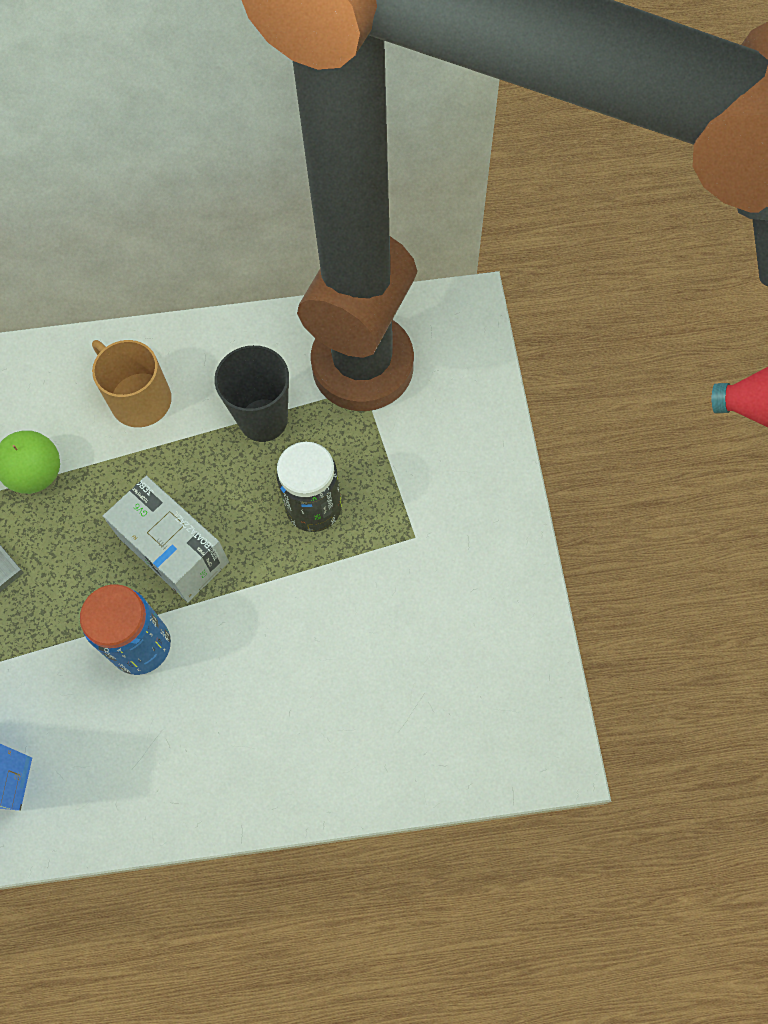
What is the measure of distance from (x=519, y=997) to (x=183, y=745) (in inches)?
40.52

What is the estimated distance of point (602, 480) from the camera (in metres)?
2.209

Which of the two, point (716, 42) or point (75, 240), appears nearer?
point (716, 42)

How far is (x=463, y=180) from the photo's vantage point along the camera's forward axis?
56.59 inches

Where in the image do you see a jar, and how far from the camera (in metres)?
(309, 486), 1.136 metres

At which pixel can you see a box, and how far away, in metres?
(167,538), 1.167 metres

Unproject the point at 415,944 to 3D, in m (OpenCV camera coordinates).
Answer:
(0.058, 0.798, 1.868)

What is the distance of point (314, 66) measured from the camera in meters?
0.795

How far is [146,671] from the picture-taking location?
1173 mm

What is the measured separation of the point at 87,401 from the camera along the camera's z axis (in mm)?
1322

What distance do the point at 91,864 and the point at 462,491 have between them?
23.92 inches

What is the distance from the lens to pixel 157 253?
1496 millimetres

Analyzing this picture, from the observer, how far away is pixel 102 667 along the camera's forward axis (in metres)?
1.189

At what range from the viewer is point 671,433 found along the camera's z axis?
2.249 meters

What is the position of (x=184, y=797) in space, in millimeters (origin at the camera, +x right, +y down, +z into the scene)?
(-223, 319, 1133)

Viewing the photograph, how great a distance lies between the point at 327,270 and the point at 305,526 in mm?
311

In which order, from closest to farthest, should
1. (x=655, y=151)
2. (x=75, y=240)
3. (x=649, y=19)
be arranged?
1. (x=649, y=19)
2. (x=75, y=240)
3. (x=655, y=151)

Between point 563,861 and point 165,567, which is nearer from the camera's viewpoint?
point 165,567

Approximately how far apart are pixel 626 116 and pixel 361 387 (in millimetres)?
553
